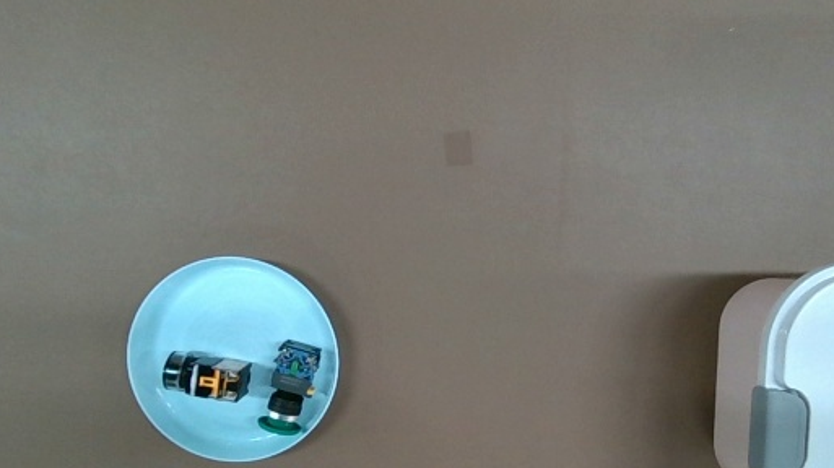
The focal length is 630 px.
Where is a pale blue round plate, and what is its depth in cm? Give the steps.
Pixel: (228, 306)
Opposite edges: (127, 359), (338, 359)
Size in the image = 338 - 127 = 211 px
True size ≈ 18.5 cm
Depth = focal length × true size / size in the image = 630 × 18.5 / 211 = 55.2 cm
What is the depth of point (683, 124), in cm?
56.0
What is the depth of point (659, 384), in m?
0.586
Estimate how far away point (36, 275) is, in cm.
55.8
